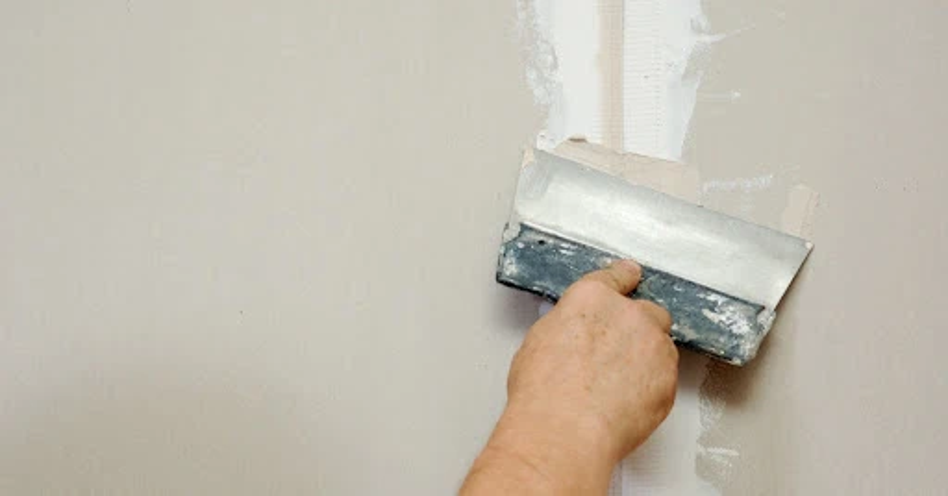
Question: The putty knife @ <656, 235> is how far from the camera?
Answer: About 98.0 centimetres.

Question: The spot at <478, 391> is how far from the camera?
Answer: Estimated at 102.4 centimetres.

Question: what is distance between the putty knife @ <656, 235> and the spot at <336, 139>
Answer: Close to 24.5 centimetres.

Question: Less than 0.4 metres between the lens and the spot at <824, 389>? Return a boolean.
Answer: False

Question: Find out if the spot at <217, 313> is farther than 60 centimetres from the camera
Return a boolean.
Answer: True

